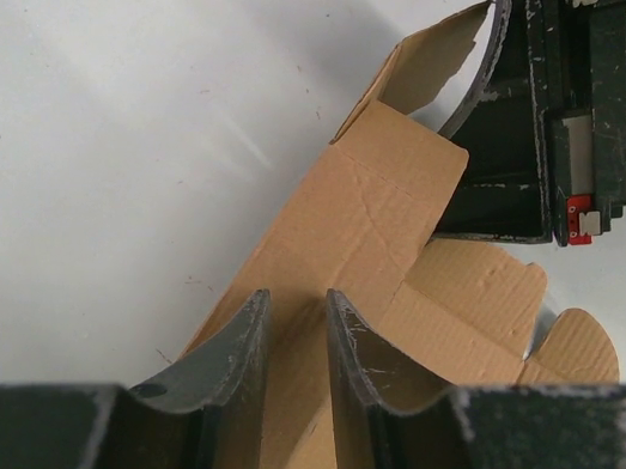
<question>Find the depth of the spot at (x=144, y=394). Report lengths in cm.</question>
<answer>It's roughly 7.1 centimetres from the lens.</answer>
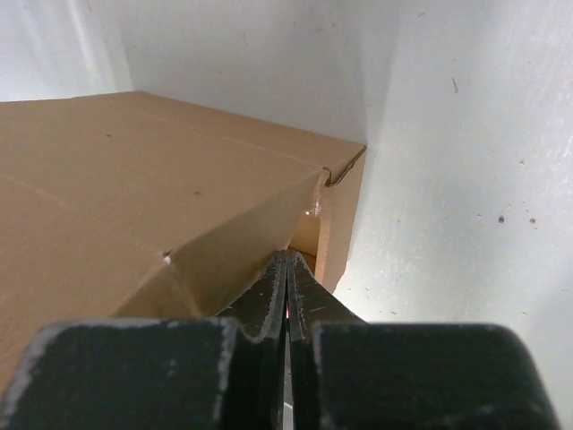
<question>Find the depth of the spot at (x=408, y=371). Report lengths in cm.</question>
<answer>It's roughly 3.1 centimetres from the lens.</answer>
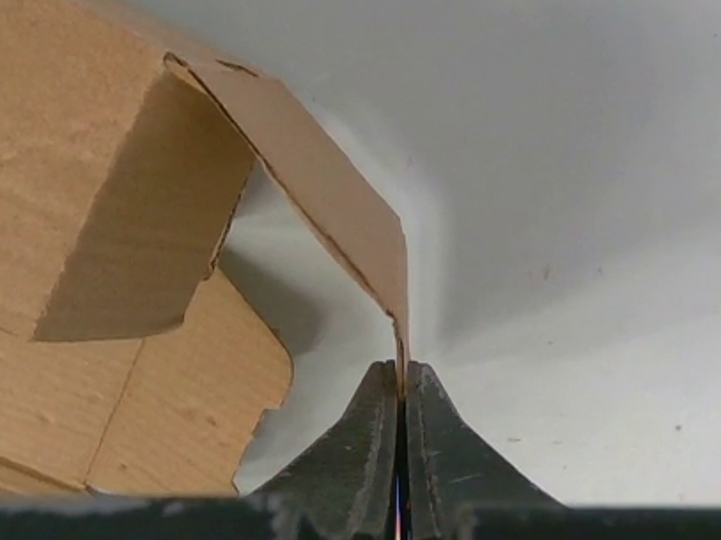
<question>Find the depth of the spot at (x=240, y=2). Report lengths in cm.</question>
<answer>It's roughly 20.9 centimetres from the lens.</answer>
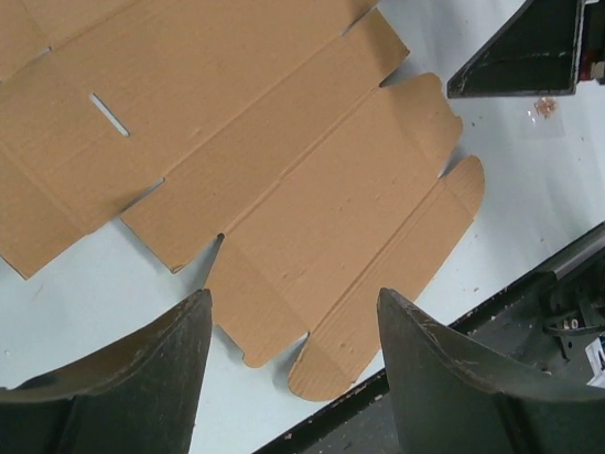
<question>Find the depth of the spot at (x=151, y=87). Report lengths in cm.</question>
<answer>It's roughly 25.7 centimetres from the lens.</answer>
